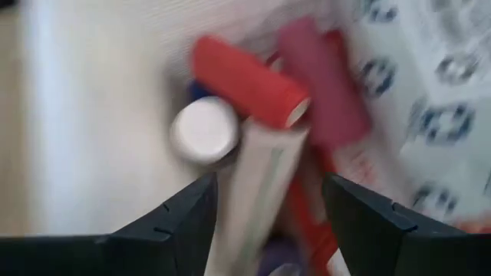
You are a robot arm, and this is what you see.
**Tearing strips off a print of this image starting at its bottom, which of the red roll at (266, 96) or the dark blue-purple roll at (284, 263) is torn away first?**
The dark blue-purple roll

**Measuring in pixels up from the bottom edge of the photo, is the red roll at (266, 96) at a greater height than the dark blue-purple roll at (284, 263)?**
Yes

